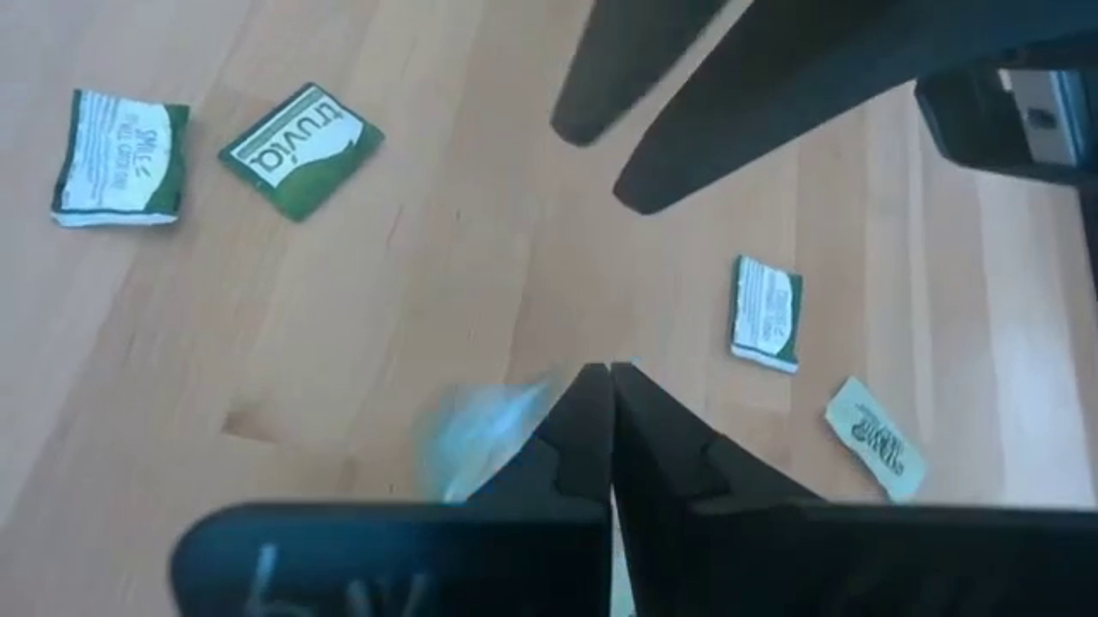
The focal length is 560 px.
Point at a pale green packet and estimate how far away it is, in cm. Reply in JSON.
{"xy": [867, 431], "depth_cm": 28.1}
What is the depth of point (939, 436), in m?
0.296
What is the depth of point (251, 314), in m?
0.205
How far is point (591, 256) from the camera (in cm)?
25.8
